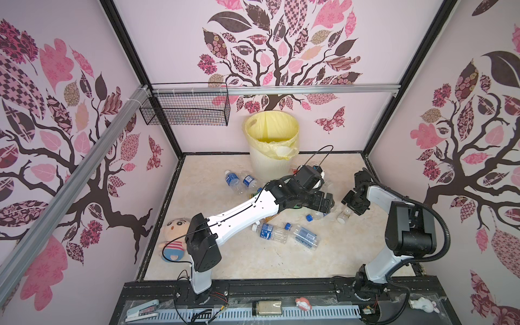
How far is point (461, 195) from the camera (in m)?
0.68
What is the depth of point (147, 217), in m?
0.93
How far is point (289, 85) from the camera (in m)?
0.96
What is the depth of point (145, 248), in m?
0.91
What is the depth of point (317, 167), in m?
0.66
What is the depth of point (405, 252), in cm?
49.8
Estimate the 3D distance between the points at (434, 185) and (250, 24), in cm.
96.3
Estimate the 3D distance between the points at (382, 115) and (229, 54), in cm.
85.2
